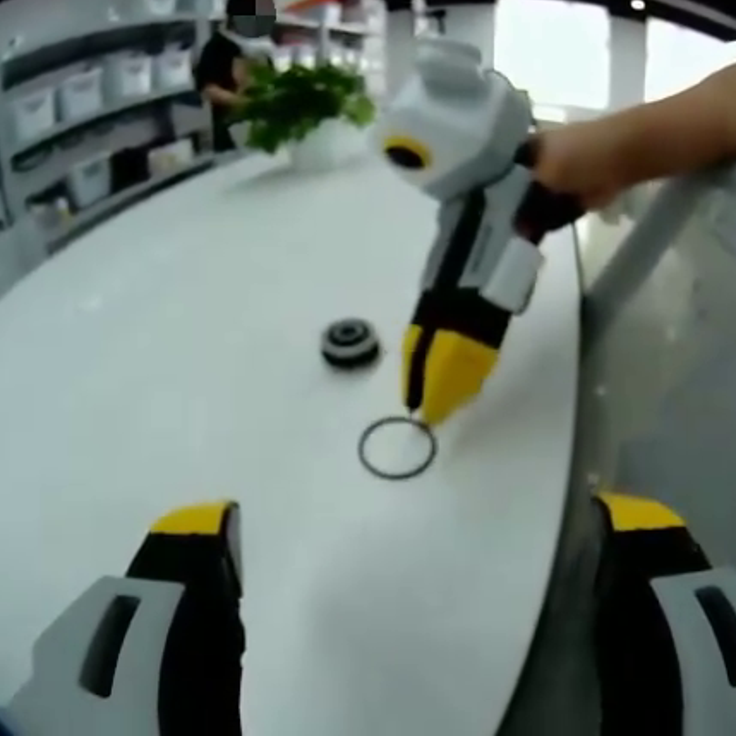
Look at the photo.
**What does the small round metal wheel seen at column 350, row 342 measure across (inches)? Tell me briefly.**
Maybe 1.6 in.

